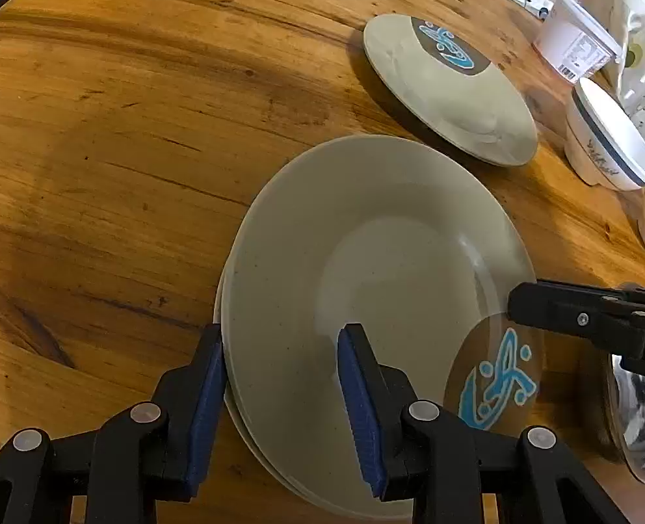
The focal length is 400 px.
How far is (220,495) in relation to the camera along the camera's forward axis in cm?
12.2

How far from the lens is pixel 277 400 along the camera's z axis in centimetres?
11.7

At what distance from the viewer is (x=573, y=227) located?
0.265 meters

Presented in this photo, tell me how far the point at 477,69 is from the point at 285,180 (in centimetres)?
24.3

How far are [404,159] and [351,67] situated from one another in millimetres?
116

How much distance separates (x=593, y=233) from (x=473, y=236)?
0.183 meters

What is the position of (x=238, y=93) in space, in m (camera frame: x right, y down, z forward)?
(-0.044, -0.091, 0.198)

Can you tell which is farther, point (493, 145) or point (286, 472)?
point (493, 145)

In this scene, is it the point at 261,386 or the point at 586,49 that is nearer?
the point at 261,386

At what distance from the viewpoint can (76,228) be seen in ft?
0.458

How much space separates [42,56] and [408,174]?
211 millimetres

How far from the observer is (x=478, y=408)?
152 mm

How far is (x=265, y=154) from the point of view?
18.7cm

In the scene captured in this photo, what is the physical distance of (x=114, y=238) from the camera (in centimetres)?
14.5

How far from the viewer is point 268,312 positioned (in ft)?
0.406

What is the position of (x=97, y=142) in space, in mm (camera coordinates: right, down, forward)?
(-103, -54, 157)

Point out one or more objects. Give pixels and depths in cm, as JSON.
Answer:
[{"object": "top plate", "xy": [374, 267], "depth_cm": 15.6}, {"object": "tabletop", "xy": [75, 137], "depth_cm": 15.4}]

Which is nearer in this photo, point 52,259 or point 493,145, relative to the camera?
point 52,259
